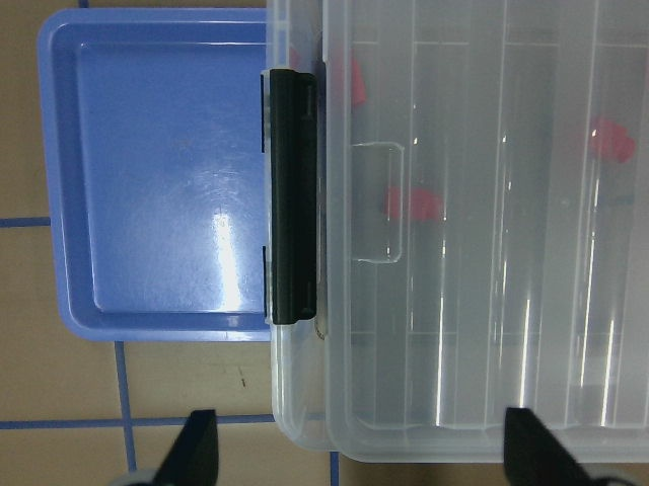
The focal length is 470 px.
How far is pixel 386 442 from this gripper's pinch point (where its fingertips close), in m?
0.209

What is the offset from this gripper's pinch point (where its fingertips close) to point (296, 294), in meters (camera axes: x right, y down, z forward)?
(-0.035, -0.021, 0.180)

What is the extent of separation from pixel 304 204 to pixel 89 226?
29.3cm

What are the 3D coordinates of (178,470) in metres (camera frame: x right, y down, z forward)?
(-0.035, 0.054, 0.111)

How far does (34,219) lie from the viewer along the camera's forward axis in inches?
19.82

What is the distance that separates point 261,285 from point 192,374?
13.2 centimetres

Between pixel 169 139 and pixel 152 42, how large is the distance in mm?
97

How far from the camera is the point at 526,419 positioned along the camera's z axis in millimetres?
135

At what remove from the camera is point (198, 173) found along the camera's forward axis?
495 millimetres

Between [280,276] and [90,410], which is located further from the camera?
[90,410]

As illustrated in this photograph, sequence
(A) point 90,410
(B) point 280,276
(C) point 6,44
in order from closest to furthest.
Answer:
(B) point 280,276 < (C) point 6,44 < (A) point 90,410

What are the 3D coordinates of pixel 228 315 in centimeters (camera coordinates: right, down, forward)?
(-11.1, 8.1, 51.8)

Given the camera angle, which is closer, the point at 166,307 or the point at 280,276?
the point at 280,276

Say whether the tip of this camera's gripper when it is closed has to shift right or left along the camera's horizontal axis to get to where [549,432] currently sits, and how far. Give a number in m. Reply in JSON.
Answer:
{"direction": "right", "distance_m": 0.048}

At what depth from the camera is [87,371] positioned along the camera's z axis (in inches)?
20.89

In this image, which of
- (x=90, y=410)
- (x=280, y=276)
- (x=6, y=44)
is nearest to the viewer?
(x=280, y=276)

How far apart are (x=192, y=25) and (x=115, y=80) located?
10.1cm

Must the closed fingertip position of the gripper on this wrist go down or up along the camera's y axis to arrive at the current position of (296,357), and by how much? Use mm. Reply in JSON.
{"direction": "down", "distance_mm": 31}

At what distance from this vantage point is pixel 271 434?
543 millimetres

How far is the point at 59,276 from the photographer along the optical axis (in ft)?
1.608

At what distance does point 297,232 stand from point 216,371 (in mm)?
269

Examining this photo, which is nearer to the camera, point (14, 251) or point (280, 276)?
point (280, 276)

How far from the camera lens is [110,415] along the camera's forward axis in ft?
1.771

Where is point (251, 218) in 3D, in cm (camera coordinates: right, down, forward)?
(-8.2, -2.6, 50.3)

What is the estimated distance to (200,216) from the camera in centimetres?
50.2

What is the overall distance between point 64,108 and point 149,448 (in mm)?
387

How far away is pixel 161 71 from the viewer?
47.9 cm
